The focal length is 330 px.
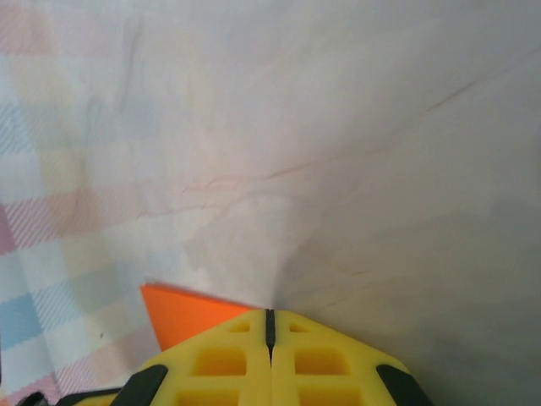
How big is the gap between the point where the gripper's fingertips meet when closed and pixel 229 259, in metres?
0.026

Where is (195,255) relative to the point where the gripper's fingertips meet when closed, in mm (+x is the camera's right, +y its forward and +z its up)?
(-27, 28, 17)

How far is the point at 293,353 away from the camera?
68 millimetres

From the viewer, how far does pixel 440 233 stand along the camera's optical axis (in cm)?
5.8

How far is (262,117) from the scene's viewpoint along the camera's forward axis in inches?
3.19

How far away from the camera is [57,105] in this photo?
0.646 ft

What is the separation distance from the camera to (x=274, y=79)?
0.248 feet

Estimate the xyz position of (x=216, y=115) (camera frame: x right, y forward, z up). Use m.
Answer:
(-0.014, 0.093, 0.025)

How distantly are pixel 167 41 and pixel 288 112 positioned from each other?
0.053 meters

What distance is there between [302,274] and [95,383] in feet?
1.155

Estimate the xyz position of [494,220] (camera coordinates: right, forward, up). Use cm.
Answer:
(3.6, 5.1, -0.3)

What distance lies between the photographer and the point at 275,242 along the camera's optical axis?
0.291 feet

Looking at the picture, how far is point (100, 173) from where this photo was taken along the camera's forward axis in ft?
0.568

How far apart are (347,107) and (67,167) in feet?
0.687

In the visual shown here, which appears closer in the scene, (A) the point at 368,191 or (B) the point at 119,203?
(A) the point at 368,191

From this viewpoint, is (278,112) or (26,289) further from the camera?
(26,289)

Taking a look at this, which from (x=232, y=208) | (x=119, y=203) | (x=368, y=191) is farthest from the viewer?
(x=119, y=203)

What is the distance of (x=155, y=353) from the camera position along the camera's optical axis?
0.179 meters

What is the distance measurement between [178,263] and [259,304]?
46 millimetres

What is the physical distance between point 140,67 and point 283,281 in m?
0.089

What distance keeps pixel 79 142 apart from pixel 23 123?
0.462ft

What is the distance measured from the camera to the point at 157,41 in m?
0.105

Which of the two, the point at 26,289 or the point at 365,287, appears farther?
the point at 26,289

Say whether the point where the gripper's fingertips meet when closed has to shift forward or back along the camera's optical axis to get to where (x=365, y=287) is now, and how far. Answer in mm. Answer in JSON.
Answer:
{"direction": "back", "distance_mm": 21}

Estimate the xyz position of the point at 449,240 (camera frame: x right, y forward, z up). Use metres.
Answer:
(0.032, 0.057, -0.006)

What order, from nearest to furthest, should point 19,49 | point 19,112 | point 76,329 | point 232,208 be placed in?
point 232,208
point 19,49
point 19,112
point 76,329

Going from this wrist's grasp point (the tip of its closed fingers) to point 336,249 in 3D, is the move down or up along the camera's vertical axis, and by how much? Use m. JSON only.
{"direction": "up", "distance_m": 0.025}
